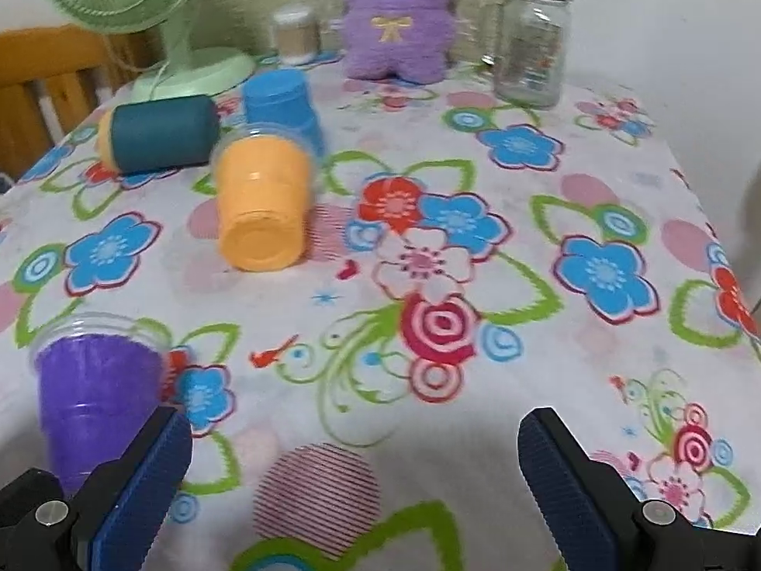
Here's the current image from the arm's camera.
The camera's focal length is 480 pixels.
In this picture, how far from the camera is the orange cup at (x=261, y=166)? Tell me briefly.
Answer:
Estimated at 0.293 metres.
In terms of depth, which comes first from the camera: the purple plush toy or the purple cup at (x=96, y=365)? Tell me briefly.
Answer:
The purple cup sits closer.
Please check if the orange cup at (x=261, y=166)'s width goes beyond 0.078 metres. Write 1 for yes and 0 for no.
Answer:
0
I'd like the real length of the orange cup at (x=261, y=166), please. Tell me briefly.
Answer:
My estimate is 0.098 metres.
